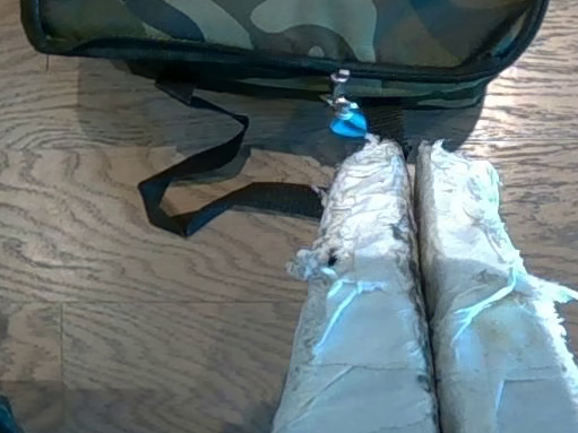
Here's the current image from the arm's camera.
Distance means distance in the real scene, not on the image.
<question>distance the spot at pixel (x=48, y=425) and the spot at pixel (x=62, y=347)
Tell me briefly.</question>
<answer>Looks like 66 millimeters.</answer>
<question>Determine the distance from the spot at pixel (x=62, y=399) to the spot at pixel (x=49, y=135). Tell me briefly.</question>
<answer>I'd say 220 millimeters.</answer>
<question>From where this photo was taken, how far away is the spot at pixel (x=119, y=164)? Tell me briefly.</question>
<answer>Around 618 millimeters.</answer>
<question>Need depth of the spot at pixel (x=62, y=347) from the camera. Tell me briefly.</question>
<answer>621 millimeters from the camera.</answer>
